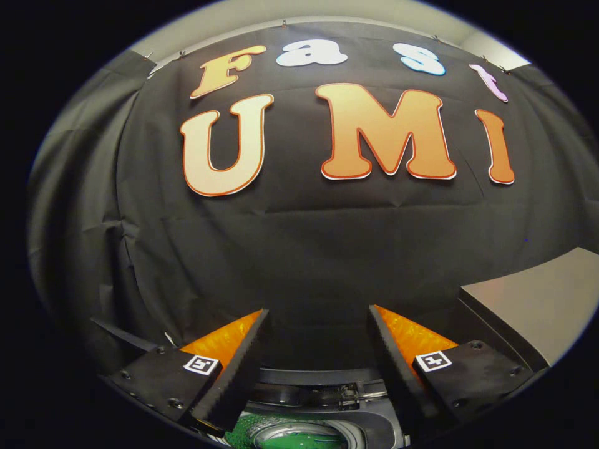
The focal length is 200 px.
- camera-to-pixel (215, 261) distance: 53.9 centimeters
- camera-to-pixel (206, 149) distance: 50.8 centimeters
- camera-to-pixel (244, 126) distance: 48.0 centimeters
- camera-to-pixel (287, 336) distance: 53.1 centimeters
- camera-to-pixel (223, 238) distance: 52.4 centimeters
